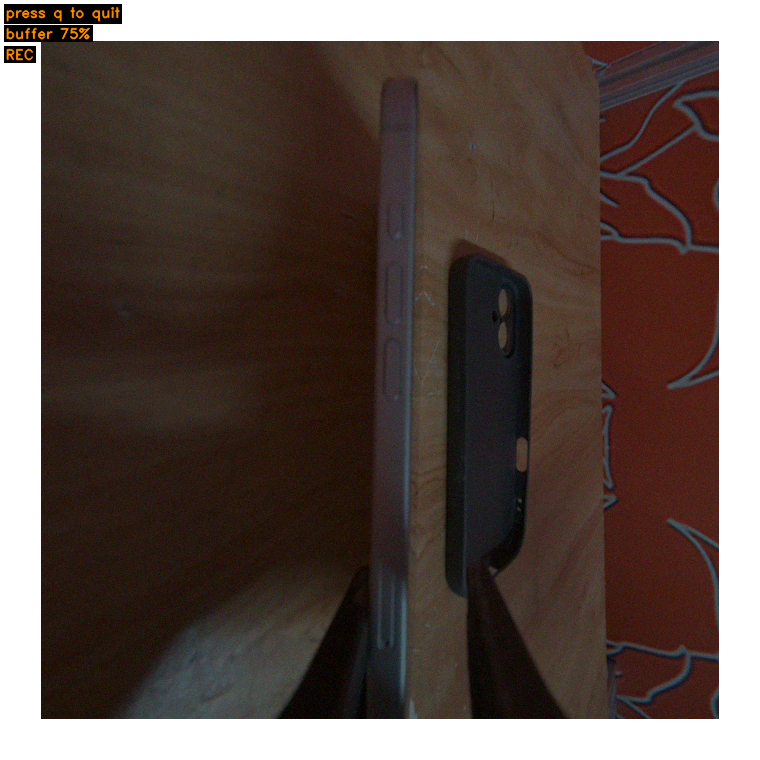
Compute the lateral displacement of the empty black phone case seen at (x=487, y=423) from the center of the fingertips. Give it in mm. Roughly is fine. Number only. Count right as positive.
39

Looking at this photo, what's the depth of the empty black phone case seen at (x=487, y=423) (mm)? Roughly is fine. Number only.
197

